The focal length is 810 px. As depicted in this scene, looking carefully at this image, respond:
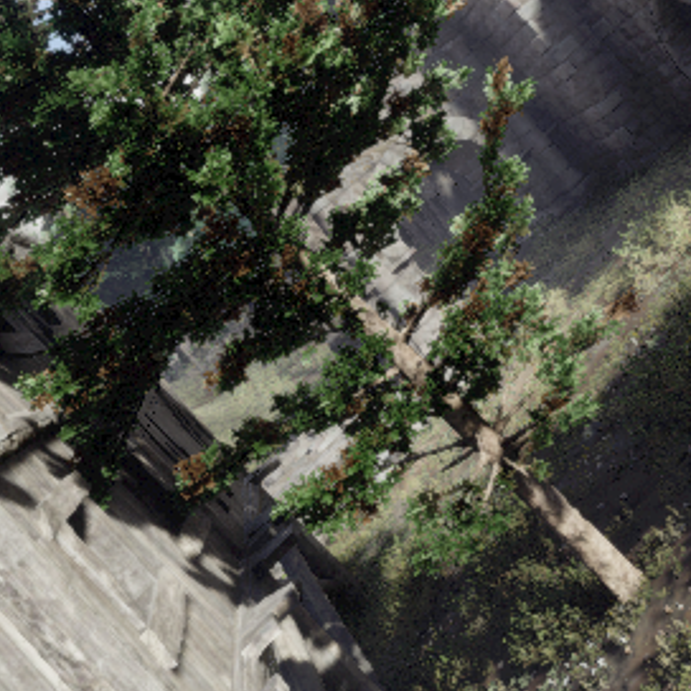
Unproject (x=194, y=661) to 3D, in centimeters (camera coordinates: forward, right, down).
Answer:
(661, -114, 230)

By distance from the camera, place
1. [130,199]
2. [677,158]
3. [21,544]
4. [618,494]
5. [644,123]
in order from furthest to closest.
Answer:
1. [644,123]
2. [677,158]
3. [618,494]
4. [130,199]
5. [21,544]

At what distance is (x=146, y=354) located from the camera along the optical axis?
7.26 m

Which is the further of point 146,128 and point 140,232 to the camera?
point 140,232

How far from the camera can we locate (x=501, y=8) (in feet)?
60.3

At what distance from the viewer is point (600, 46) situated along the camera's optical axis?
1826cm

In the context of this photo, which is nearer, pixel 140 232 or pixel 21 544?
pixel 21 544

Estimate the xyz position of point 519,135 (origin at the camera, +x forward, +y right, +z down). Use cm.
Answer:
(2069, 457, -560)

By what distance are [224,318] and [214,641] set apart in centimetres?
272

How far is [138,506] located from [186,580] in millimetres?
924

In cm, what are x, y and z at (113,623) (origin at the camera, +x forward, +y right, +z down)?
(586, -157, 181)

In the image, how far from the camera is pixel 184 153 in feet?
20.2

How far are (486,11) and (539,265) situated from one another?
254 inches

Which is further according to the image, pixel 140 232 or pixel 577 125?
pixel 577 125

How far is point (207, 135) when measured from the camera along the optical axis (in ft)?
20.8

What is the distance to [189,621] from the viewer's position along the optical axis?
23.5ft

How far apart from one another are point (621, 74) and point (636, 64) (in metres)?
0.50

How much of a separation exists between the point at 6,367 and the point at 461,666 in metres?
6.36

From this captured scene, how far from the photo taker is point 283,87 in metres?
5.69

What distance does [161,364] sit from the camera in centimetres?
754

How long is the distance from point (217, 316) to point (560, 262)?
13186mm

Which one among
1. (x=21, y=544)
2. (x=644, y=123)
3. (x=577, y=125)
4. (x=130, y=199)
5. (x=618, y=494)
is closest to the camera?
(x=21, y=544)

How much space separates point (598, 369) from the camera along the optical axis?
13.2 m
